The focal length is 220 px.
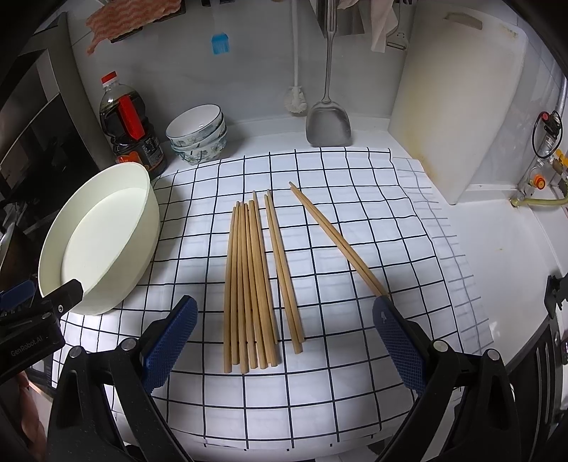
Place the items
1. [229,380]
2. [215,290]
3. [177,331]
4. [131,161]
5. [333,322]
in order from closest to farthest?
[177,331]
[229,380]
[333,322]
[215,290]
[131,161]

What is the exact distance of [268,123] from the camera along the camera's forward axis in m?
0.439

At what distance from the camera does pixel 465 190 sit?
302 mm

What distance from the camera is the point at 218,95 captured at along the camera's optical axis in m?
0.367

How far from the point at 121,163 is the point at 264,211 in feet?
0.986

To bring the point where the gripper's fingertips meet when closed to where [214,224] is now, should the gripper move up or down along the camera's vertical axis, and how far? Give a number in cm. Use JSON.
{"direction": "up", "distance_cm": 6.4}

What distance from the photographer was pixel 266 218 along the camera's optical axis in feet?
1.051

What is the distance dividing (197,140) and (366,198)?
307 mm

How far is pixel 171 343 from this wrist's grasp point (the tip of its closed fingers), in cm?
7.2

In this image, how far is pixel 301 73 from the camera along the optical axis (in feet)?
1.138

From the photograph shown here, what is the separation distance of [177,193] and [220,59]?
0.281m

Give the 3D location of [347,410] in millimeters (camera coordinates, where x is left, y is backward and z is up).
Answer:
(-66, -174, -178)

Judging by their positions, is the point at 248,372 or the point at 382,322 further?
the point at 248,372

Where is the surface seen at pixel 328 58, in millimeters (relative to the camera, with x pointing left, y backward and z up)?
(-76, -281, 327)

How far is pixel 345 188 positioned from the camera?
1.157 ft

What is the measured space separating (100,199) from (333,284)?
48.0 cm

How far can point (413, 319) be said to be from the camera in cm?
22.8

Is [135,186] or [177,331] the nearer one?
[177,331]

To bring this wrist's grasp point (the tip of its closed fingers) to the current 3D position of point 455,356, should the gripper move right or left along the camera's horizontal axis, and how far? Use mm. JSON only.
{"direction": "right", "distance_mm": 62}

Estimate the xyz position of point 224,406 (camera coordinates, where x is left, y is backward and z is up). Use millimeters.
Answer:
(66, -181, -177)

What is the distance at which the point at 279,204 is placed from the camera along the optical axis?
33.5 cm

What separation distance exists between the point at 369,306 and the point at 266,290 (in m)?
0.127

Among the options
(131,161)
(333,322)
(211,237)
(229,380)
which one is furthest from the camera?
(131,161)

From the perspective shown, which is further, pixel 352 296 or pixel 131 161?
pixel 131 161

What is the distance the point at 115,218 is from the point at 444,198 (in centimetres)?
62.9

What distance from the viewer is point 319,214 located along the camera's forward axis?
0.318 meters

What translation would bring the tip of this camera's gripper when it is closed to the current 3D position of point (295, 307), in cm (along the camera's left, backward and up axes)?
(-1.0, -11.6, -3.8)
